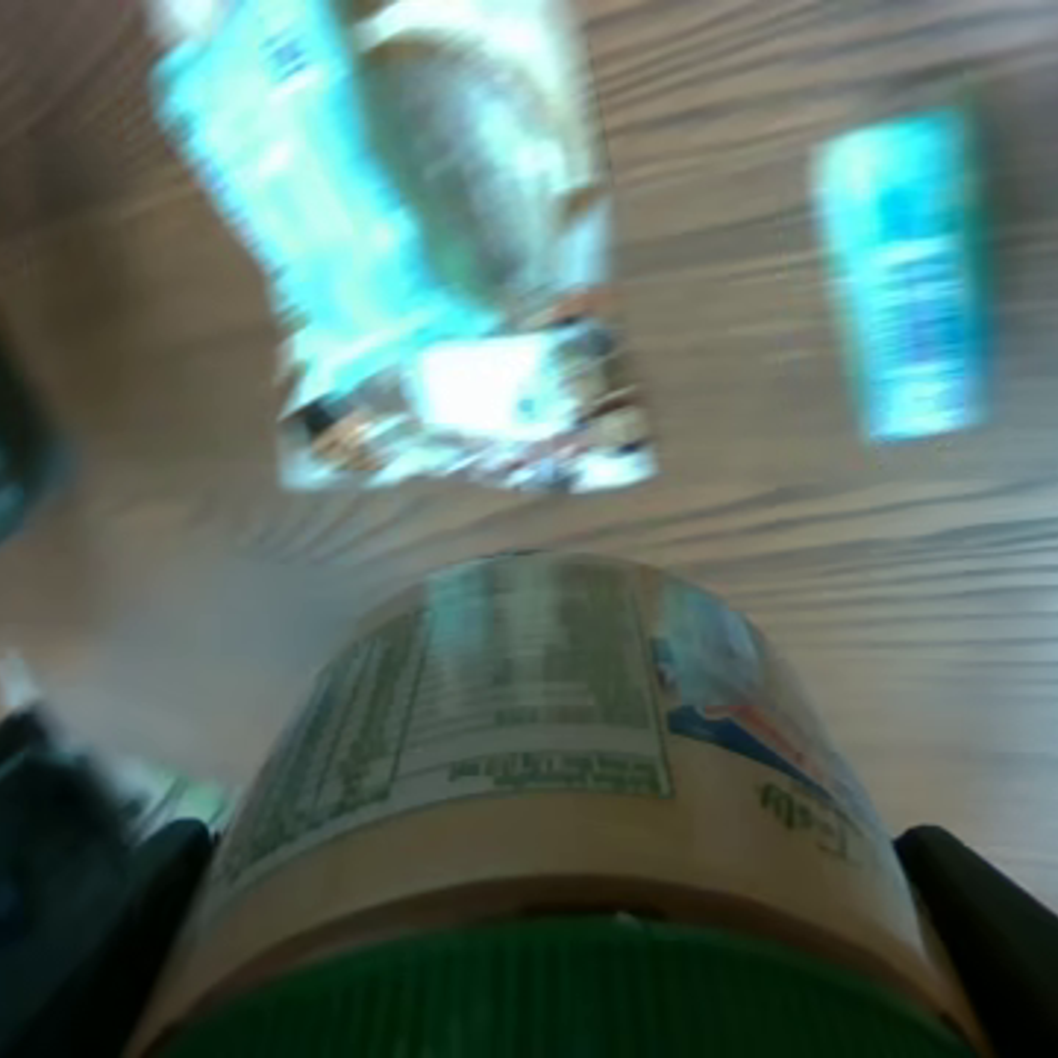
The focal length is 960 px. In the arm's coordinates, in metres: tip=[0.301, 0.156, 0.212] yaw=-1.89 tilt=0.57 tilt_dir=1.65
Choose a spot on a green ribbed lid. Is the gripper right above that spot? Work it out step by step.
Green ribbed lid: at (551, 985)
Going straight down, the gripper lands at: (977, 281)
Offset right in the image ≈ 0.012 m, after correcting for the viewing angle (in raw pixels, the point is left of the landing spot)
Offset up in the image ≈ 0.029 m, after correcting for the viewing angle (in raw pixels, the point is below the landing spot)
Image right, in the arm's axes = (cos(yaw), sin(yaw)) = (cos(-1.89), sin(-1.89)) = (-0.314, -0.949)
Image up, in the arm's axes = (-sin(yaw), cos(yaw)) = (0.949, -0.314)
Move = offset right × image right + offset up × image up = 0.012 × (-0.314, -0.949) + 0.029 × (0.949, -0.314) = (0.024, -0.020) m
Goal = tip + move = (0.301, 0.156) + (0.024, -0.020) = (0.325, 0.136) m
Distance to move = √(0.024² + (-0.020)²) = 0.031 m
Lined up (within 0.02 m)? 0.031 ≥ 0.02, so no
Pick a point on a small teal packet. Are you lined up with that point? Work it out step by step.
Small teal packet: at (897, 210)
Going straight down, the gripper lands at: (977, 281)
Offset right in the image ≈ -0.019 m
Offset up in the image ≈ 0.015 m
Image right, in the arm's axes = (cos(yaw), sin(yaw)) = (cos(-1.89), sin(-1.89)) = (-0.314, -0.949)
Image up, in the arm's axes = (-sin(yaw), cos(yaw)) = (0.949, -0.314)
Move = offset right × image right + offset up × image up = -0.019 × (-0.314, -0.949) + 0.015 × (0.949, -0.314) = (0.020, 0.013) m
Goal = tip + move = (0.301, 0.156) + (0.020, 0.013) = (0.321, 0.169) m
Distance to move = √(0.020² + 0.013²) = 0.024 m
Lined up (within 0.02 m)? 0.024 ≥ 0.02, so no
